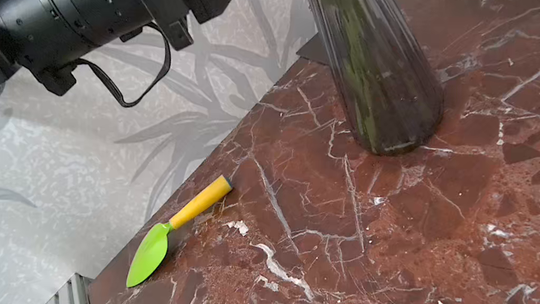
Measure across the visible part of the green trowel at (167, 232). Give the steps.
Physical size: about 20.0 cm
Edge pixels: (127, 276), (222, 176)
Size in pixels = sqrt((222 - 127)^2 + (276 - 176)^2) = 138 px
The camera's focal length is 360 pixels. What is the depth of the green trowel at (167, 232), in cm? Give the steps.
Depth = focal length * physical size / size in pixels = 360 * 20.0 / 138 = 52.2 cm
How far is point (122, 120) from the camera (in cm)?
62.1
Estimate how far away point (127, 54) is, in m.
0.597
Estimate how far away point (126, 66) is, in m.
0.601
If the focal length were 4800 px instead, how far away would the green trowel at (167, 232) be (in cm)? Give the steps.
Depth = focal length * physical size / size in pixels = 4800 * 20.0 / 138 = 695.7 cm
